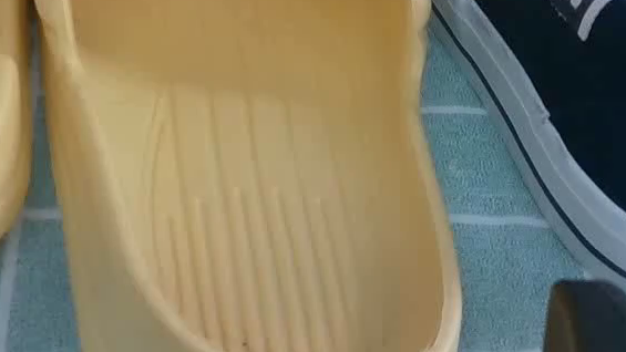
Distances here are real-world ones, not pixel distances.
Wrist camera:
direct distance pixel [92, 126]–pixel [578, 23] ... 113 millimetres
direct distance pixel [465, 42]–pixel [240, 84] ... 71 millimetres
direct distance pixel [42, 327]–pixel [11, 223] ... 24 millimetres
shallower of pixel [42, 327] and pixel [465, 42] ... Pixel [42, 327]
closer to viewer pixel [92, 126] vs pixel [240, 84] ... Pixel [92, 126]
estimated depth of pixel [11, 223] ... 223 millimetres
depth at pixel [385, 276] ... 222 millimetres
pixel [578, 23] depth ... 231 millimetres
